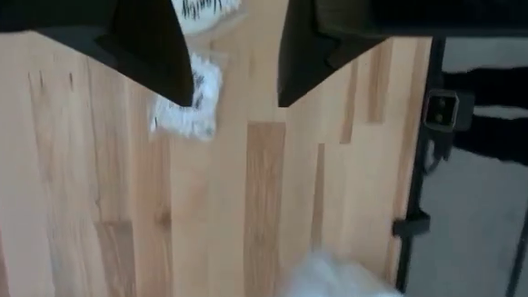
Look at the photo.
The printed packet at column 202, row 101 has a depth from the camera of 29.6 centimetres.
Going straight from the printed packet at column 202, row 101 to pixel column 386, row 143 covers 24.4 centimetres.
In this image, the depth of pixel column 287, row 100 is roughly 9.8 centimetres.
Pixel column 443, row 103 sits 35.1 centimetres from the camera.
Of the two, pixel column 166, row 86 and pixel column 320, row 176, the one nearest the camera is pixel column 166, row 86.
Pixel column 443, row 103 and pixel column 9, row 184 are 49.1 centimetres apart.
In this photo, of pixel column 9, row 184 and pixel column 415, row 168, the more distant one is pixel column 415, row 168.
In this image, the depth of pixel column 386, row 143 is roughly 38.6 centimetres.
